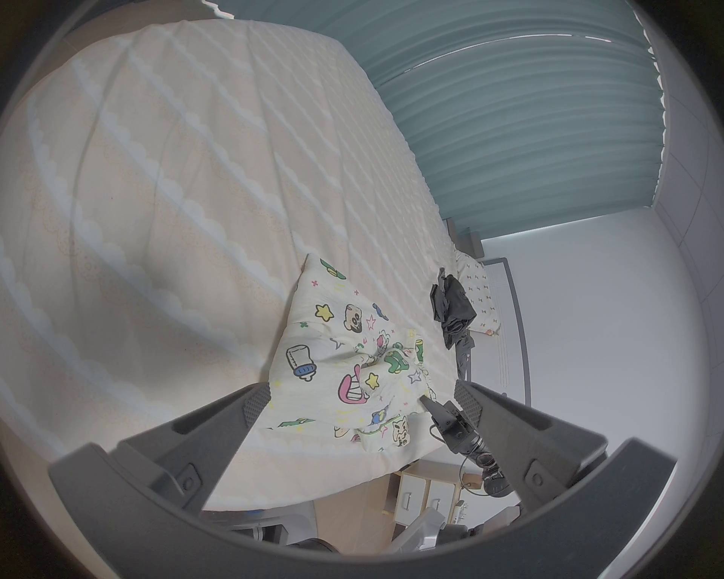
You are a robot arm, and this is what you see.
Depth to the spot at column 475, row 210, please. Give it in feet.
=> Roughly 5.2 feet
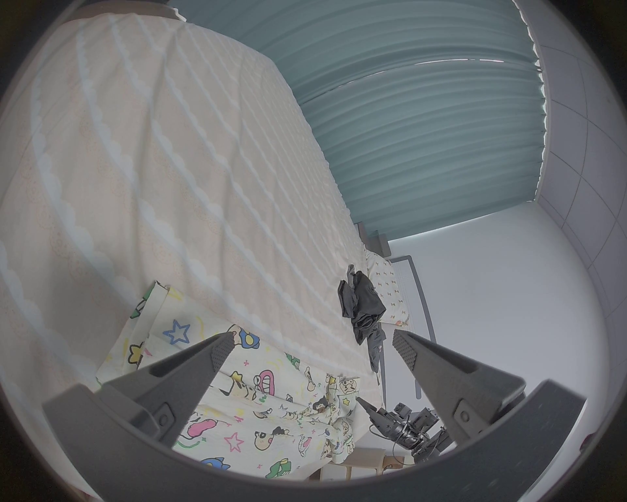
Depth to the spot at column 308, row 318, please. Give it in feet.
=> Roughly 1.2 feet
